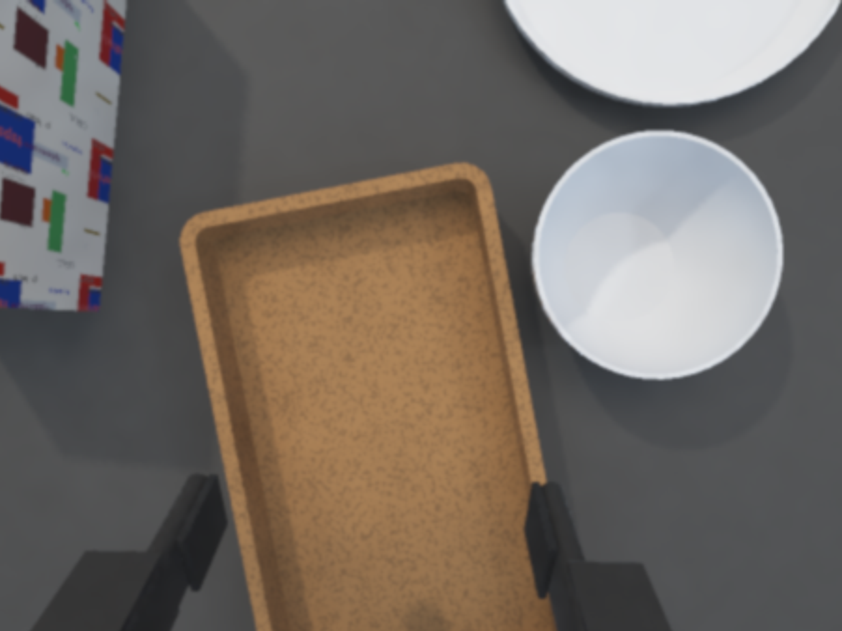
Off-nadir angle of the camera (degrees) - 1°
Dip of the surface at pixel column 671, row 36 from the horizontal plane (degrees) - 0°
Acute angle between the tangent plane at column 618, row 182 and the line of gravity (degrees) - 35°
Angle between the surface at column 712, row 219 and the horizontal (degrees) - 59°
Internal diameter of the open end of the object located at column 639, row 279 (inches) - 3.3 in
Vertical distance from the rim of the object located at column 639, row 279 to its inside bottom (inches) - 1.4 in
